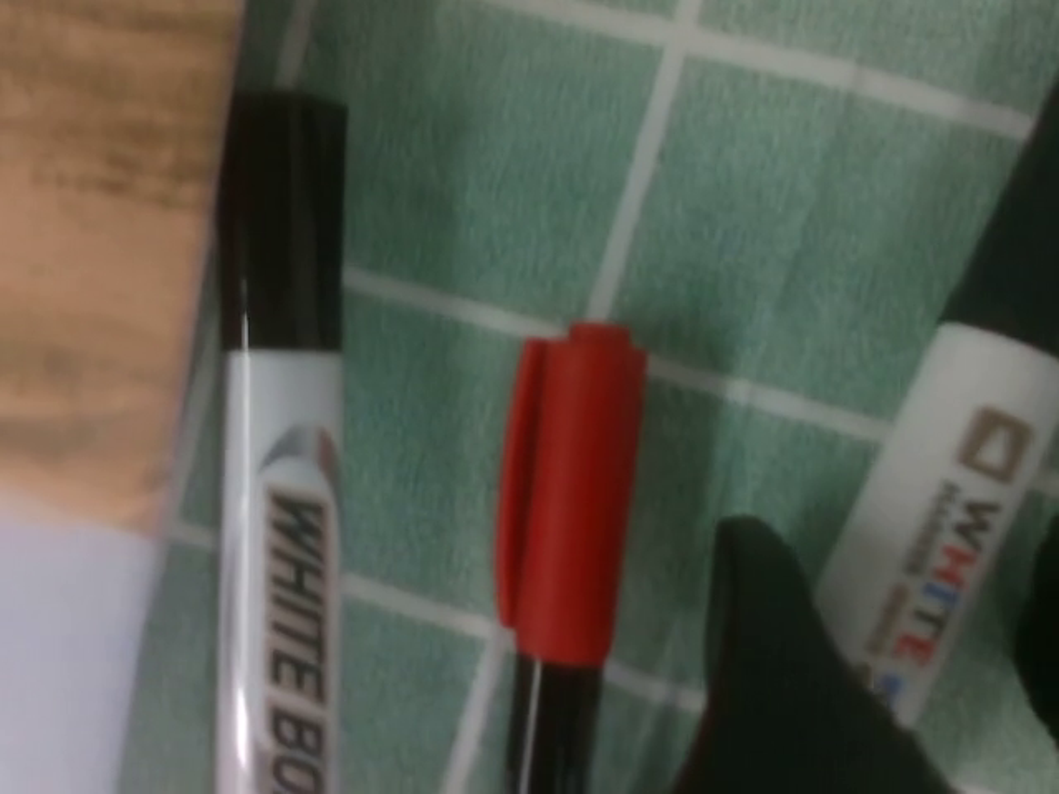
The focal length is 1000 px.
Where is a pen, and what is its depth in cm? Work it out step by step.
Position in the image: (579, 384)
Opposite edges: (496, 551), (619, 566)
Apparent size = √((619 − 496)² + (566 − 551)²) = 124 px
Real size ≈ 1.6 cm
Distance from the camera = focal length × real size / apparent size = 1000 × 1.6 / 124 = 12.9 cm
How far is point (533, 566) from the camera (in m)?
0.127
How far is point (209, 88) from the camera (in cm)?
12.2
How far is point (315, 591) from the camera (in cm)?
12.9
